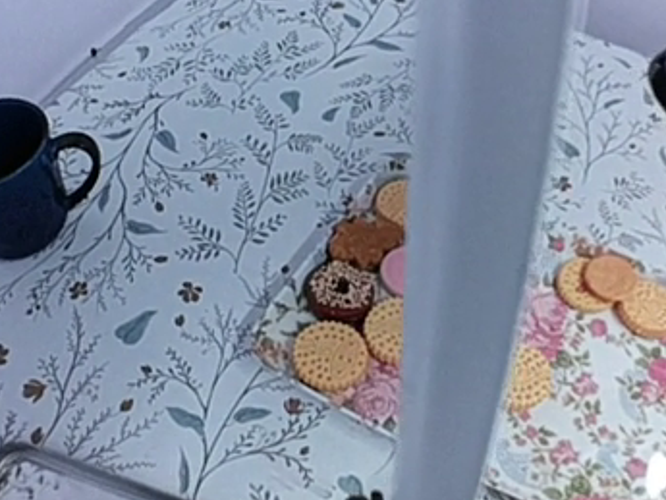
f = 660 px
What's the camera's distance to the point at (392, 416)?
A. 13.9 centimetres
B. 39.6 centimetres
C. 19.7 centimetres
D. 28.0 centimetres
B. 39.6 centimetres
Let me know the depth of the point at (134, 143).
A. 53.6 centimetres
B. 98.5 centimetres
A. 53.6 centimetres
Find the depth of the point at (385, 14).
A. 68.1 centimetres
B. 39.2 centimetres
A. 68.1 centimetres
